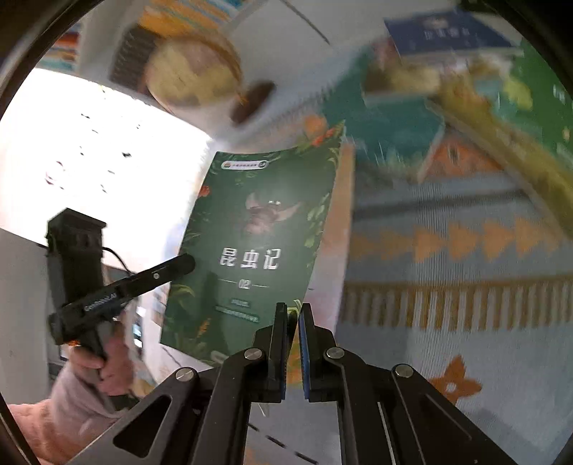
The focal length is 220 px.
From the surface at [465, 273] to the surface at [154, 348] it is 25.1 inches.
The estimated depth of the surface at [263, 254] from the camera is 7.4 inches.
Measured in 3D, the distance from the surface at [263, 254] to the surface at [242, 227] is 1.6 inches.
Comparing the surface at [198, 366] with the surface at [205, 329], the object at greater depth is the surface at [198, 366].
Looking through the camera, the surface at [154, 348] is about 18.5 inches away.
